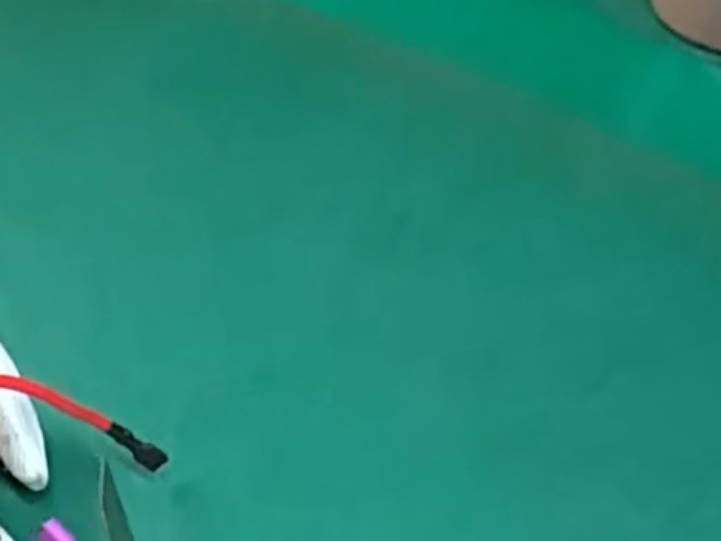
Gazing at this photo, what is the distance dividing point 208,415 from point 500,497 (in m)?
0.11

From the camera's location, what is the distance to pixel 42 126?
469mm

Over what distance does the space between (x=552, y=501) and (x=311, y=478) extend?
8.2 centimetres

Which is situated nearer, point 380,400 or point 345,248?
point 380,400

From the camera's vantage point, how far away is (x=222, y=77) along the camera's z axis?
0.47m

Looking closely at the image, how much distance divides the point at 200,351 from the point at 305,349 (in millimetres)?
41

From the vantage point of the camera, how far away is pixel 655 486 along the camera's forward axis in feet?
1.15

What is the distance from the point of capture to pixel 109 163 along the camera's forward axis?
44.4 centimetres

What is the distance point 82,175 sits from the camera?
0.44 meters

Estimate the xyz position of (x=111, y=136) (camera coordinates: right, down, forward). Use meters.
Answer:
(-0.117, -0.063, 0.457)

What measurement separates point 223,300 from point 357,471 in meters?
0.09

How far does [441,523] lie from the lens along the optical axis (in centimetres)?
33.6

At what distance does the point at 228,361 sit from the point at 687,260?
19.5 cm

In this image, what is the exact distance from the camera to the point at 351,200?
0.42 metres

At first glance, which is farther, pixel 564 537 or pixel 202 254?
pixel 202 254

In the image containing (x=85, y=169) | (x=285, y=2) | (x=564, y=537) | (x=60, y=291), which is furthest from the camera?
(x=285, y=2)

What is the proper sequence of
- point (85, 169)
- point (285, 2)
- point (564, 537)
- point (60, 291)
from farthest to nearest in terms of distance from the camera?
point (285, 2)
point (85, 169)
point (60, 291)
point (564, 537)

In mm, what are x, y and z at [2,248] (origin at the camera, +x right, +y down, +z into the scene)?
(-156, -10, 418)

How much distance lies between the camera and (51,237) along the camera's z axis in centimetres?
42.0

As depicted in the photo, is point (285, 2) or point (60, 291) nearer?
point (60, 291)

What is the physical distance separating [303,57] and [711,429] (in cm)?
24.5

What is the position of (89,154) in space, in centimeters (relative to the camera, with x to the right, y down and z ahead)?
(-12.6, -5.4, 45.0)

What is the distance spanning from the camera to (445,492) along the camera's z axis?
1.126 ft
